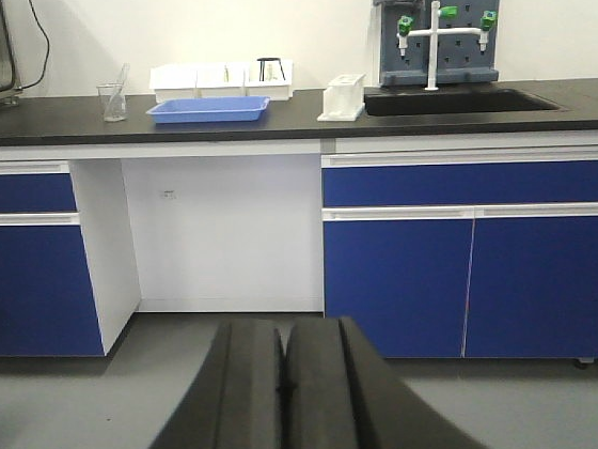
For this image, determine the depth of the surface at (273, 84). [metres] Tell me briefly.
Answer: Estimated at 1.68 m.
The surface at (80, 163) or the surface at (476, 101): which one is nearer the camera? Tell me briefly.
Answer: The surface at (80, 163) is closer to the camera.
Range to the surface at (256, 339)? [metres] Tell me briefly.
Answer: Close to 0.10 m.
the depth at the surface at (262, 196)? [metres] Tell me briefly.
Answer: Around 1.73 m.
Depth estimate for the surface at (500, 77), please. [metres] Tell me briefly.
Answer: 1.90 m from the camera.
